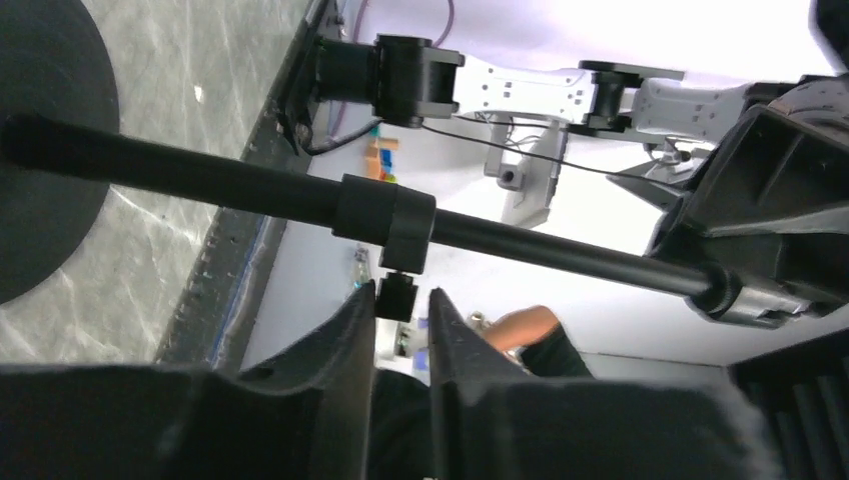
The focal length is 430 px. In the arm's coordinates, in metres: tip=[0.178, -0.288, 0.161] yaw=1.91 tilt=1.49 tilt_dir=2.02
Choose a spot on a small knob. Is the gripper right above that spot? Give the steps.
Small knob: at (396, 295)
Where the gripper would land: (45, 265)
Offset right in the picture ≈ -0.008 m (measured parallel to the ground, though from here the point appears right of the landing spot)
Offset up in the picture ≈ 0.009 m (measured parallel to the ground, though from here the point appears below the landing spot)
Picture right, in the arm's axes = (cos(yaw), sin(yaw)) = (cos(1.91), sin(1.91)) = (-0.333, 0.943)
Picture up, in the arm's axes = (-sin(yaw), cos(yaw)) = (-0.943, -0.333)
Move = offset right · picture right + offset up · picture up = -0.008 · (-0.333, 0.943) + 0.009 · (-0.943, -0.333) = (-0.006, -0.011) m
New position = tip + move = (0.178, -0.288) + (-0.006, -0.011) = (0.172, -0.299) m
Length of the move = √((-0.006)² + (-0.011)²) = 0.013 m
Lined up (within 0.02 m)? 0.013 < 0.02, so yes
